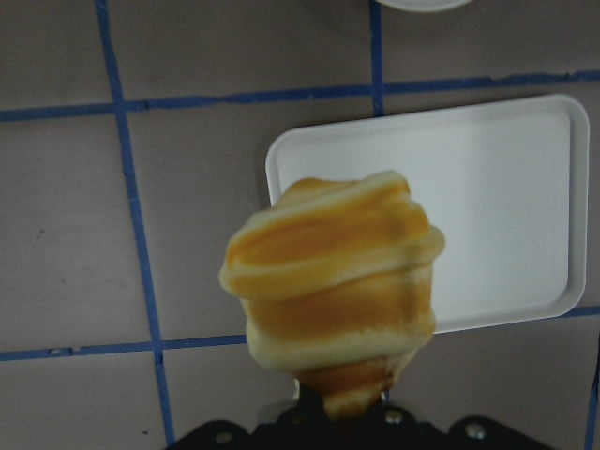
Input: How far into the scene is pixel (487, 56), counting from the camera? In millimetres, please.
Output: 400 millimetres.
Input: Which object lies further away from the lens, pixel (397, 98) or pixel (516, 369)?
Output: Pixel (516, 369).
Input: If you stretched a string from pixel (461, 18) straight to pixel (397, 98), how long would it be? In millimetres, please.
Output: 89 millimetres.
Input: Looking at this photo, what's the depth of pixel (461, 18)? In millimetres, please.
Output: 391 millimetres.
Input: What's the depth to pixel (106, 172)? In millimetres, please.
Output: 412 millimetres.
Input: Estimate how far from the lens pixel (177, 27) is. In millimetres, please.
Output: 385 millimetres.
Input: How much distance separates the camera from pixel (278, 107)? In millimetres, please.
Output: 404 millimetres.
